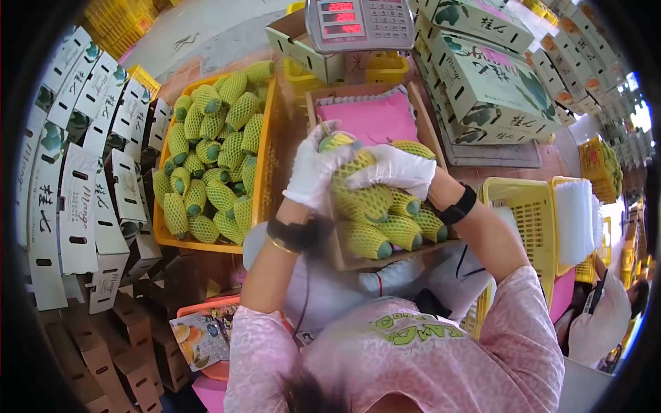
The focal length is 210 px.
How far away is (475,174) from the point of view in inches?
32.52

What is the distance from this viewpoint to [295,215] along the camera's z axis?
0.26m

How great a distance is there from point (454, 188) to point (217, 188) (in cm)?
57.5

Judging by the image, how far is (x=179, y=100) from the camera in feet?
1.59

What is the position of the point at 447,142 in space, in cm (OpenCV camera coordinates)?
(37.4, -22.5, 62.6)

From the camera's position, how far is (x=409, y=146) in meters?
0.45

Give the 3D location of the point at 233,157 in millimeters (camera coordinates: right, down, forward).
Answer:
(-303, -146, 542)

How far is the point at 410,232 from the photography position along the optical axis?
1.345ft

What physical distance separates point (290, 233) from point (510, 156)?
0.91 m

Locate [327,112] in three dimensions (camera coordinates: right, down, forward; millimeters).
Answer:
(-29, -251, 510)

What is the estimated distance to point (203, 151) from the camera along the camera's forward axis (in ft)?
1.70

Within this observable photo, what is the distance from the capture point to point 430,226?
1.415 ft

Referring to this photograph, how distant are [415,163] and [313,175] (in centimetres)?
12.7

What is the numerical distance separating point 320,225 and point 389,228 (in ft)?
0.59

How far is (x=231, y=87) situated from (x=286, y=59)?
21.0 centimetres

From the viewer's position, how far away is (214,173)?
0.56m

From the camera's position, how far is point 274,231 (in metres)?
0.28

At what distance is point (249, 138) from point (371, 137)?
340 millimetres
